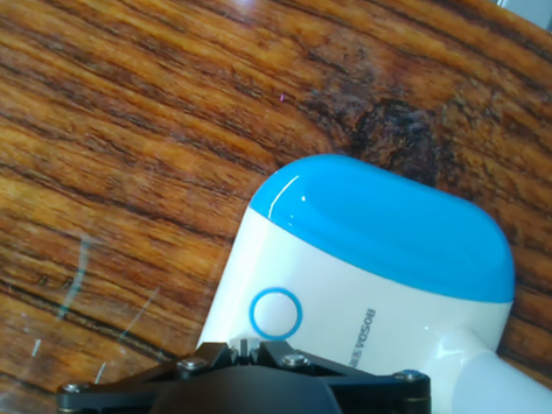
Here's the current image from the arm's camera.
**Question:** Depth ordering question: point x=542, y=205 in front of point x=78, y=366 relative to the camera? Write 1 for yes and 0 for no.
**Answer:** 0

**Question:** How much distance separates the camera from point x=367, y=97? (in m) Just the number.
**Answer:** 0.293

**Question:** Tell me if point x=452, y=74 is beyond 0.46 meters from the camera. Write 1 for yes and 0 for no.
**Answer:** 0

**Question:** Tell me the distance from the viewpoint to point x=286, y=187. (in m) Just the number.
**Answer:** 0.267

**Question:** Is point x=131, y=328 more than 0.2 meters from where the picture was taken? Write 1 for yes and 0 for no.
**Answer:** 1

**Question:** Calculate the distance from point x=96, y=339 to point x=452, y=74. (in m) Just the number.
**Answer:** 0.244

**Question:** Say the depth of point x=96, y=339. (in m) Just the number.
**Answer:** 0.276

